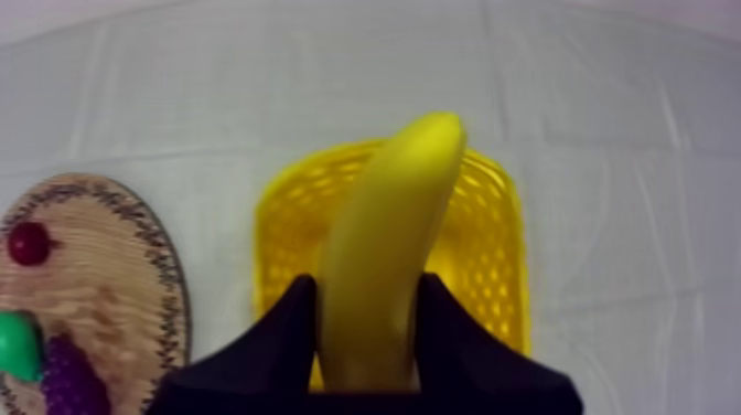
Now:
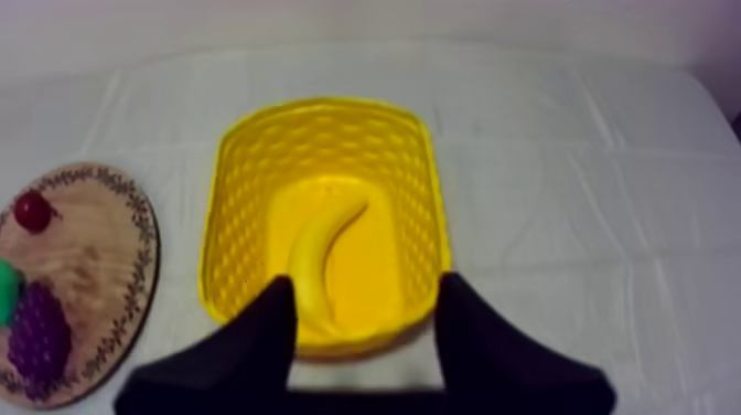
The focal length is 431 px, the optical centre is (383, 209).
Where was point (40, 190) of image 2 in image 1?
[30, 209]
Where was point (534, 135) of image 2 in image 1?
[607, 138]
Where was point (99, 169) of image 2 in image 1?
[95, 184]
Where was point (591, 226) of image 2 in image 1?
[652, 257]
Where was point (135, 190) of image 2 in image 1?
[144, 216]
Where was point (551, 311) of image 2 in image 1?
[602, 354]
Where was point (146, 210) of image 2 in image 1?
[162, 245]
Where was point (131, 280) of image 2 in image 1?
[161, 333]
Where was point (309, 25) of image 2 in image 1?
out of view
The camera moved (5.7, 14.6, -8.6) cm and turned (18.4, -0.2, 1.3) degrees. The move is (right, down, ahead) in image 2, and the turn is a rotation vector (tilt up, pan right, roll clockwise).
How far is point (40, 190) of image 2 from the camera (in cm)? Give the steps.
Match in image 1: (30, 209)
Lens distortion: too large to triangulate
Depth by eye ≈ 42.3 cm
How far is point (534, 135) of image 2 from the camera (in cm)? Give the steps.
Match in image 1: (607, 138)
Lens distortion: too large to triangulate
Depth by eye ≈ 50.7 cm
